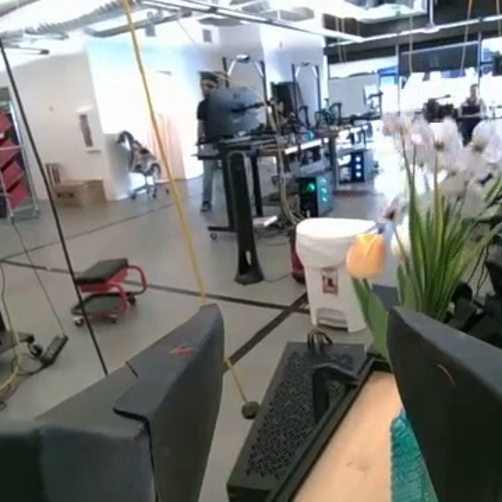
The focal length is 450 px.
The approach-axis offset between the TCP and the teal vase is 26.6cm.
In the camera picture, the vertical way to aim at the teal vase is down.
For the fingers to line up with the teal vase, the hand should shift 13.6cm right.
